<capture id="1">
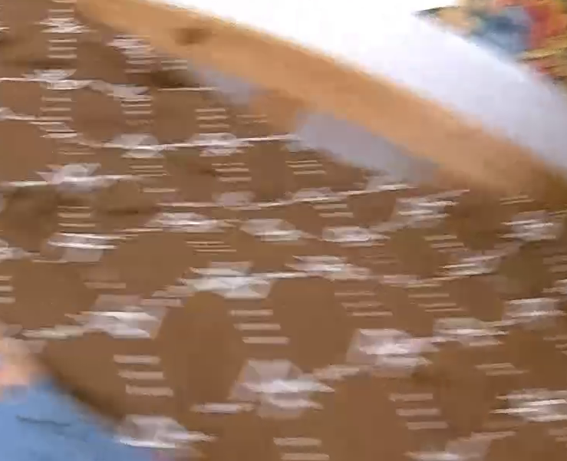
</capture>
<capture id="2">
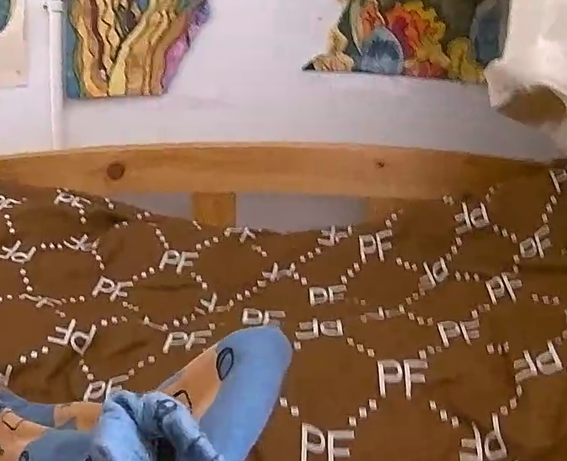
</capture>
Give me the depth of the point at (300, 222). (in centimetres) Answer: 62.0
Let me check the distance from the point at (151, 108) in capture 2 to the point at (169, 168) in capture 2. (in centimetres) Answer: 10.4
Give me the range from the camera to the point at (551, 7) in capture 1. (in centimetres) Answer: 55.3
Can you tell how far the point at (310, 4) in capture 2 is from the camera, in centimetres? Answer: 64.9
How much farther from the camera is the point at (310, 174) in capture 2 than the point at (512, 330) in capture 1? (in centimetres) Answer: 24.7
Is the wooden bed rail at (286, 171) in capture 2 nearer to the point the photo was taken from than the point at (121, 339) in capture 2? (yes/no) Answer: No
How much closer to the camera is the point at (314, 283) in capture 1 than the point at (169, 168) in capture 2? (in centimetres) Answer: 26.9
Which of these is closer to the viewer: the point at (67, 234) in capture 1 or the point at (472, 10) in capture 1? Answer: point at (67, 234) in capture 1
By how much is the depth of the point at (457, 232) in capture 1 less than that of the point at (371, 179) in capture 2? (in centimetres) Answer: 13.3
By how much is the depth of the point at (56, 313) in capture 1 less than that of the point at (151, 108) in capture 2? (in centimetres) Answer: 38.3
